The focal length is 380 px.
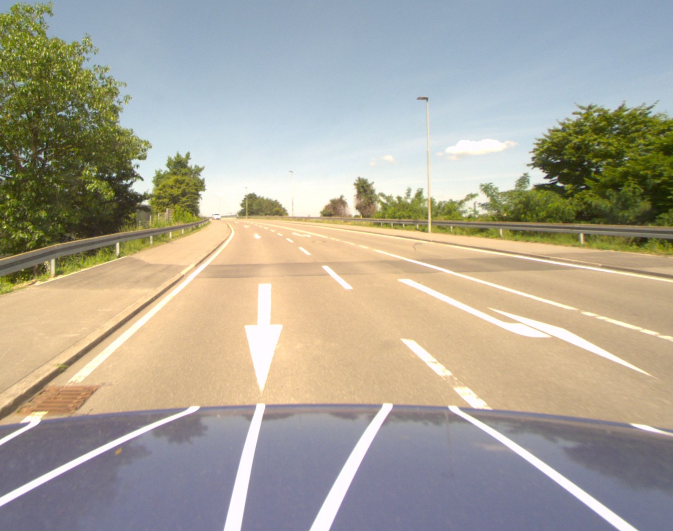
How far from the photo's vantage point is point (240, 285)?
333 inches

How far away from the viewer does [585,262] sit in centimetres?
1194

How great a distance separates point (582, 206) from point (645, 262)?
4.10 meters

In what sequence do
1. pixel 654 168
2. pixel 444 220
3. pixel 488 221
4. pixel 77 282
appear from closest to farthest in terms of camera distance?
pixel 77 282
pixel 654 168
pixel 488 221
pixel 444 220

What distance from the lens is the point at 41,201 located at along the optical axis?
12.6 meters

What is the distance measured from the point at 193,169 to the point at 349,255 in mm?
43700

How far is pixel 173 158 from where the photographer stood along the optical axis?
163ft

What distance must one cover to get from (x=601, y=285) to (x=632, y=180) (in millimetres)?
7252

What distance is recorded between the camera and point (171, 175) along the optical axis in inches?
2004

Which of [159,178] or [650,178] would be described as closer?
[650,178]

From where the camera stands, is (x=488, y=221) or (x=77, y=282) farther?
(x=488, y=221)

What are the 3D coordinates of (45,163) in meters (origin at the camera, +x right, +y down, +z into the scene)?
(-12.51, -4.26, 13.57)

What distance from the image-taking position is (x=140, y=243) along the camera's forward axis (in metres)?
14.7

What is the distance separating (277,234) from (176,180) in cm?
2415

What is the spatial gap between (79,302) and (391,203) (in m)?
28.4

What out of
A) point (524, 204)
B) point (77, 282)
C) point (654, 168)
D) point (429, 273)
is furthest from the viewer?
point (524, 204)

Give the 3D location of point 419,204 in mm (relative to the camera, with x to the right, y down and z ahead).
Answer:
(5494, -4448, 28033)

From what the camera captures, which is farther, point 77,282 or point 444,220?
point 444,220

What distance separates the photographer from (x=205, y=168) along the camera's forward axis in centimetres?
5187

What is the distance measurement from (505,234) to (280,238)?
11606mm

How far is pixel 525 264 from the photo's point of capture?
1211cm

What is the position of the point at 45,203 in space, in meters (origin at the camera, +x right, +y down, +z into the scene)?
(-11.85, -2.39, 13.07)

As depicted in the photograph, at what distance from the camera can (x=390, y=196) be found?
33.4 meters
